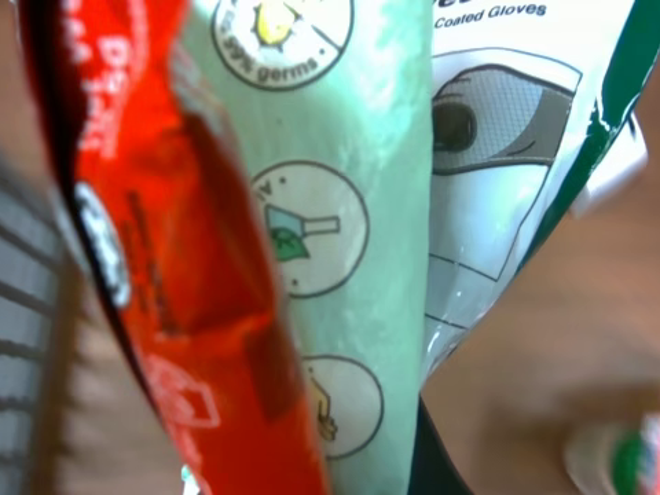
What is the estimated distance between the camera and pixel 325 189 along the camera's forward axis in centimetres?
6.8

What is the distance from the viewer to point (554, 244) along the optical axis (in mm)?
470

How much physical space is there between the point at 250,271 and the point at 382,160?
2.8 cm

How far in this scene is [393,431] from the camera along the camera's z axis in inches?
3.00

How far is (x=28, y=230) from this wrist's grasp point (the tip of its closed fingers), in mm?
334

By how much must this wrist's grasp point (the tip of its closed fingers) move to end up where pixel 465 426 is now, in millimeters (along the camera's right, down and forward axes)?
(123, 130, 308)

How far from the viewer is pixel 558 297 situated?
451 mm

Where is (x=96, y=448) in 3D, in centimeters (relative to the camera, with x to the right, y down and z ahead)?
(-19.3, 16.7, 37.1)

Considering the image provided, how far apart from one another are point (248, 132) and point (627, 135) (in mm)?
502

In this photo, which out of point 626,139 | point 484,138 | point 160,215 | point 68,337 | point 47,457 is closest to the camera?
point 160,215

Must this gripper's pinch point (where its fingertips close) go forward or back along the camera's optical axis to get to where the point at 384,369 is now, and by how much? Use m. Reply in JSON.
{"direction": "back", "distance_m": 0.022}

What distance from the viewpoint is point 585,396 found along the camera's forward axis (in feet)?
1.383

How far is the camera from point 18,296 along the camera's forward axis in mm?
321

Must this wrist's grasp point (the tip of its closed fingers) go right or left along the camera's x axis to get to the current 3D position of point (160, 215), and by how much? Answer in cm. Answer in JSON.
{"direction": "left", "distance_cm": 2.1}

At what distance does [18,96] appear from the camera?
0.468 m

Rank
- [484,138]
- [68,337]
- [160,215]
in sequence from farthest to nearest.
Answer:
[68,337] → [484,138] → [160,215]

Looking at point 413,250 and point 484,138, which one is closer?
point 413,250

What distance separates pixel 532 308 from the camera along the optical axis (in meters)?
0.445

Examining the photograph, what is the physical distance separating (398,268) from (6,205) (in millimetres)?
330

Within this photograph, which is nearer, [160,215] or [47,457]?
[160,215]

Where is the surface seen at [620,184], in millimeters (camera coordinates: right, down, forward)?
(334, -72, 502)

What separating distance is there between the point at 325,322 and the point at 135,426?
377mm

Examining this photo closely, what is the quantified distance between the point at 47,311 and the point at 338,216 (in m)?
0.393

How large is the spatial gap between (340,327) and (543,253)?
45.3 cm

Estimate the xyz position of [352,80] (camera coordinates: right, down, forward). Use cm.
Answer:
(0.3, -2.5, 6.7)

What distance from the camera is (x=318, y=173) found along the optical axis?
0.067 m
